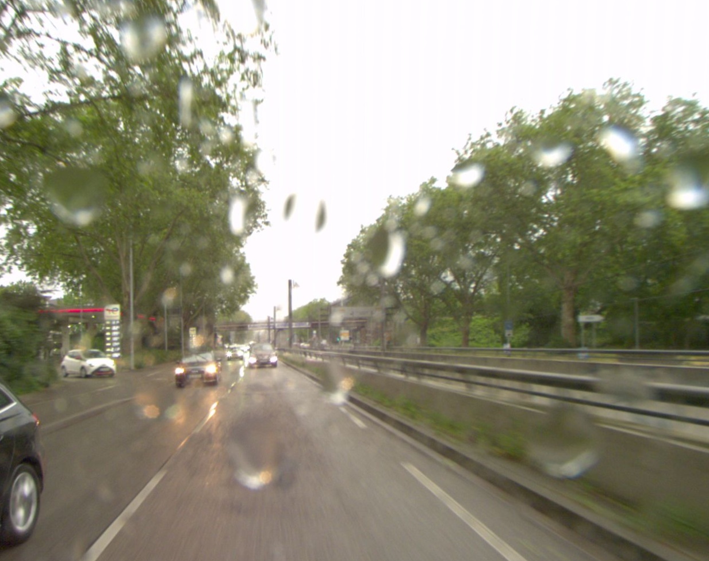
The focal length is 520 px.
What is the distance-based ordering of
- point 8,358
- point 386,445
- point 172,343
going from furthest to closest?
point 172,343
point 8,358
point 386,445

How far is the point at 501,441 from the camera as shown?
20.8 feet

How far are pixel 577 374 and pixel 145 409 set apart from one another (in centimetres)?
1408

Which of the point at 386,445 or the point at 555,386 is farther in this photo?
the point at 555,386

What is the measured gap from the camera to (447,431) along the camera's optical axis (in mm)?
7957

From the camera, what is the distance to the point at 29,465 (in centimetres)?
381

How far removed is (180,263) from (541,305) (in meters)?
40.5

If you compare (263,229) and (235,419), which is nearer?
(235,419)

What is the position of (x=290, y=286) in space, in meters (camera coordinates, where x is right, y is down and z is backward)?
(-5.65, 0.54, -43.50)

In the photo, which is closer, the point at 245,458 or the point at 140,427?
the point at 245,458

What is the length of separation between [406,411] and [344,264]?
2338 inches

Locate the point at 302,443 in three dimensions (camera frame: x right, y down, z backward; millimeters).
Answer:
(-921, 2735, -8517)

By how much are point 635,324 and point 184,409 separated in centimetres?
4627

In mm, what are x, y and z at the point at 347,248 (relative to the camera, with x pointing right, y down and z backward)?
(-1756, -4284, -76467)

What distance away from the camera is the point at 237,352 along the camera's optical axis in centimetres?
5533

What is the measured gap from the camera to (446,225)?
45.0m

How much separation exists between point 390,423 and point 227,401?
6477 mm

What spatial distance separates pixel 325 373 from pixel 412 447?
13.7 metres

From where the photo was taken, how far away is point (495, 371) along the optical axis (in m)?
24.4

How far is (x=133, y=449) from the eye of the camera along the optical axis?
7.90 metres

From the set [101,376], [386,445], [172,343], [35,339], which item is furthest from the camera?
[172,343]

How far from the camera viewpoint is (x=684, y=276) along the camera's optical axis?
174 feet

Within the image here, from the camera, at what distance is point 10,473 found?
3521mm
